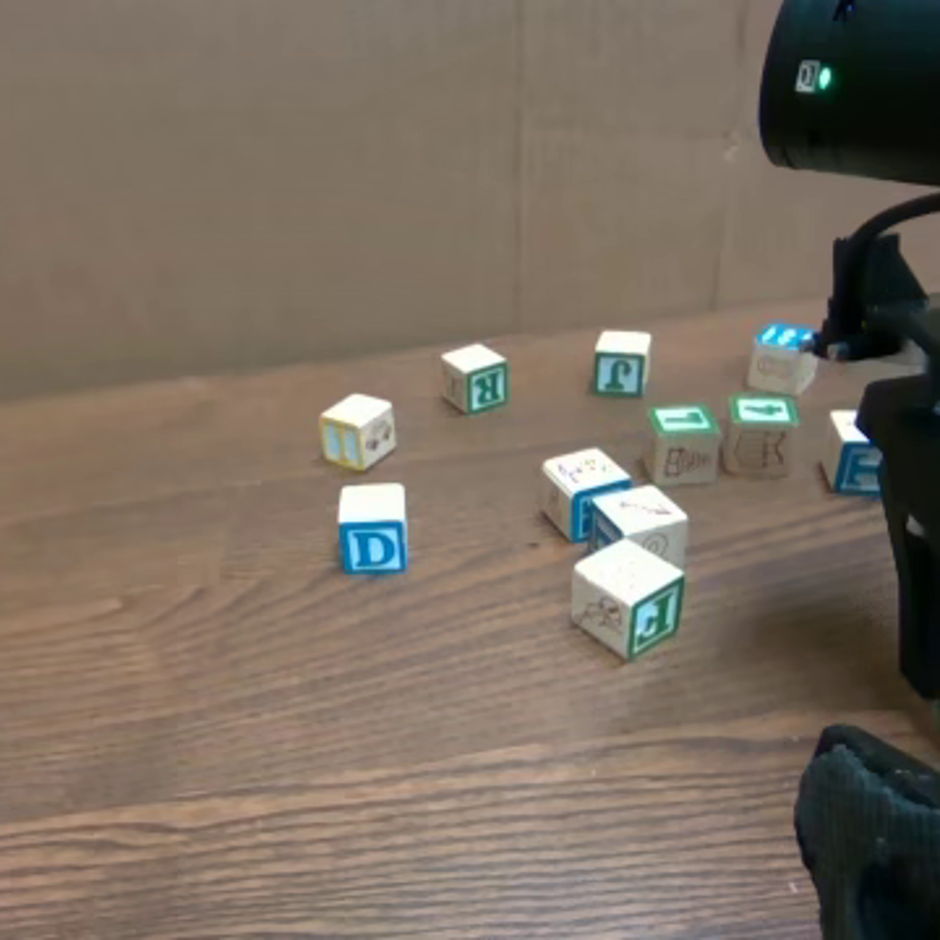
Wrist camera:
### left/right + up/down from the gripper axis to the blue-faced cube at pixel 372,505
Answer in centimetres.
right 1 centimetre; down 11 centimetres

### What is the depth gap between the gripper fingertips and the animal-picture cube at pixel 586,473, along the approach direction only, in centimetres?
about 28 centimetres

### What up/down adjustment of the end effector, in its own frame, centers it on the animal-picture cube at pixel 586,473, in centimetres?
down 10 centimetres

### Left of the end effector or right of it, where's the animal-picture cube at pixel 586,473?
right

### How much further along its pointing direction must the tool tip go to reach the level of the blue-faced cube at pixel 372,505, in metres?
about 0.27 metres

